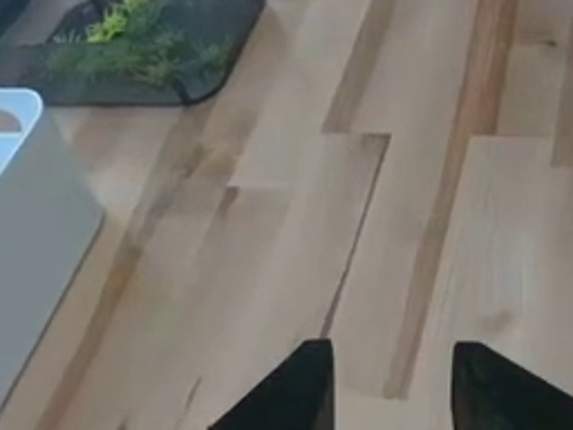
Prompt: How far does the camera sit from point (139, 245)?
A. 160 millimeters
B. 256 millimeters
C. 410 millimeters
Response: C.

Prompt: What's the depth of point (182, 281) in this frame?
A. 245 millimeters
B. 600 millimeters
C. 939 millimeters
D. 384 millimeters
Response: D.

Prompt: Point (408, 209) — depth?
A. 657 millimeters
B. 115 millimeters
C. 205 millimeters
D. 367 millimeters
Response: D.

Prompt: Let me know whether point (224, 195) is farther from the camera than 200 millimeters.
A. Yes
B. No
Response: A.

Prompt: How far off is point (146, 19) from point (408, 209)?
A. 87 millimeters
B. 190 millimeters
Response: B.

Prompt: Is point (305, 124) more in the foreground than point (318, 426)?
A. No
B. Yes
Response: A.

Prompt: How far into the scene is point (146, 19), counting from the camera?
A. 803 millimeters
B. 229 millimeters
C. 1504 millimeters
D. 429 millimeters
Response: D.

